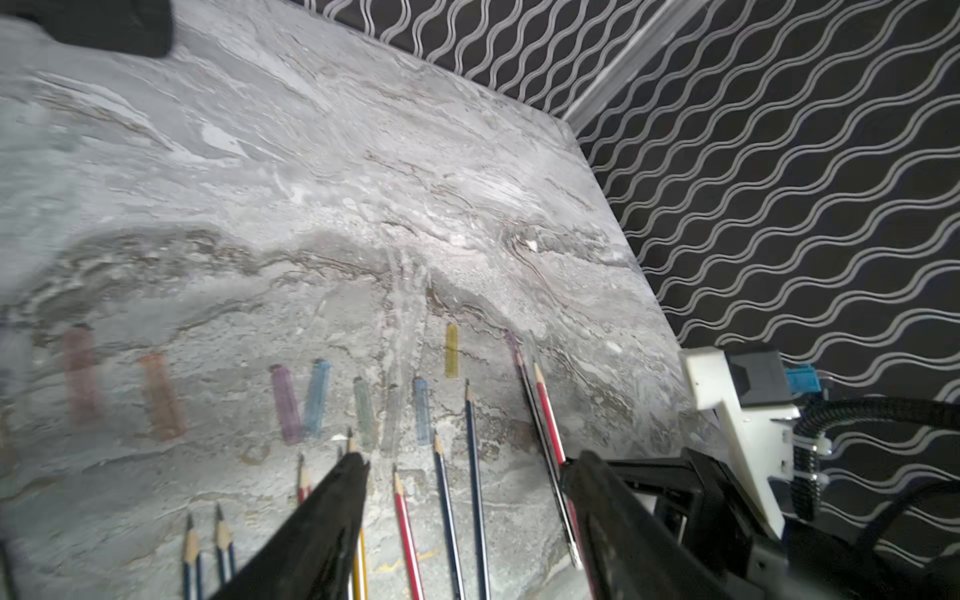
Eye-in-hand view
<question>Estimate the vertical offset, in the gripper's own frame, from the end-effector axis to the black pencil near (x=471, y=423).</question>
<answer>Down 14.1cm.</answer>
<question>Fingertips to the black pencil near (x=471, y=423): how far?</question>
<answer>20.2cm.</answer>
